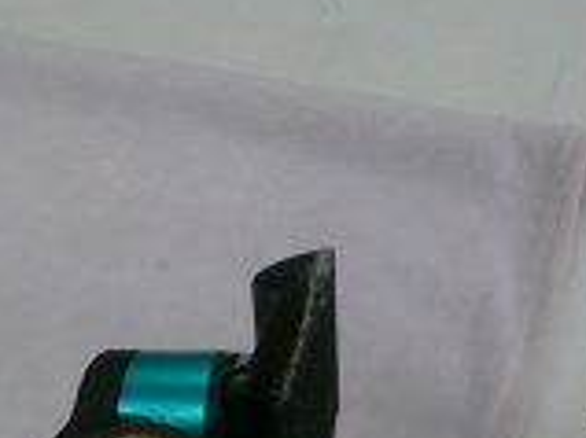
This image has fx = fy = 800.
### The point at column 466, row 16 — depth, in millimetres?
258 millimetres.

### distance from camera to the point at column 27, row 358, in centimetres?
It's roughly 20 centimetres from the lens.

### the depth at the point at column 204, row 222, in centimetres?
22 centimetres, roughly.

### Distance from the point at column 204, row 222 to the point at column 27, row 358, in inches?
Roughly 2 inches.

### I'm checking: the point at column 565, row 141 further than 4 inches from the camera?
Yes.

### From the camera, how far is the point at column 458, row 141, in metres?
Around 0.22 metres.

